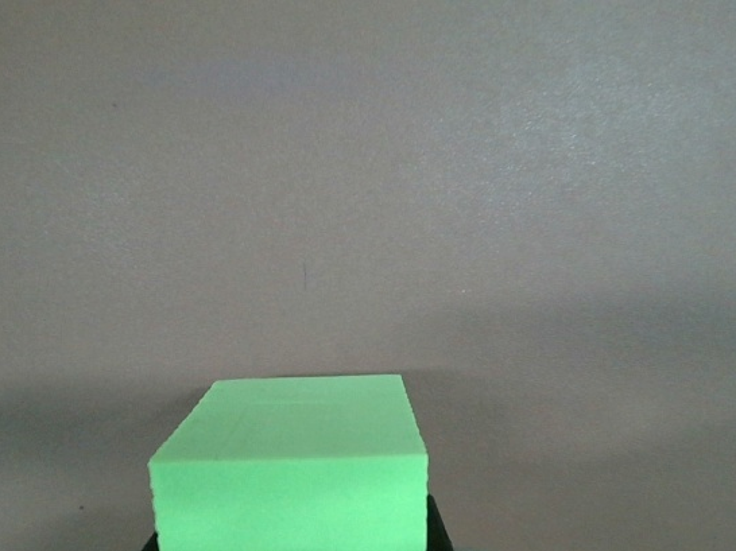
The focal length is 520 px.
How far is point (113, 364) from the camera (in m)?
0.192
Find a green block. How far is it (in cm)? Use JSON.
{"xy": [290, 481], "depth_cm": 11.1}
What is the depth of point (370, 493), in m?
0.112
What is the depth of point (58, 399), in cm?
19.4
